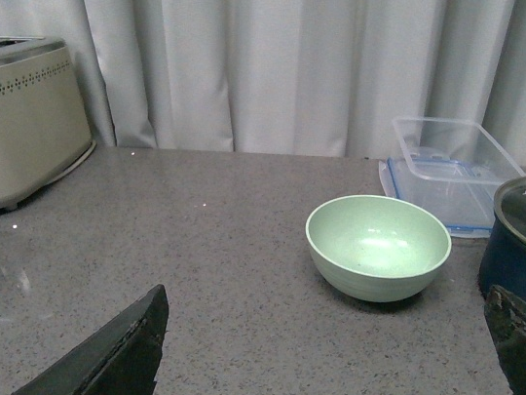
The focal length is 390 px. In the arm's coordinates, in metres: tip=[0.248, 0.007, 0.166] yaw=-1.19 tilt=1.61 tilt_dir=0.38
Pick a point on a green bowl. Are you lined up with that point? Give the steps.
Green bowl: pixel (378, 248)
Where the gripper would land if it went straight down: below the picture
Offset right in the picture ≈ 0.089 m
Offset up in the picture ≈ 0.277 m
Picture right, in the arm's axes = (cos(yaw), sin(yaw)) = (cos(-1.19), sin(-1.19)) = (0.372, -0.928)
Picture up, in the arm's axes = (-sin(yaw), cos(yaw)) = (0.928, 0.372)
Move = offset right × picture right + offset up × picture up = 0.089 × (0.372, -0.928) + 0.277 × (0.928, 0.372) = (0.290, 0.020) m
New position = tip + move = (0.248, 0.007) + (0.290, 0.020) = (0.538, 0.027) m
Distance to move = √(0.290² + 0.020²) = 0.291 m
Lined up (within 0.02 m)? 0.291 ≥ 0.02, so no
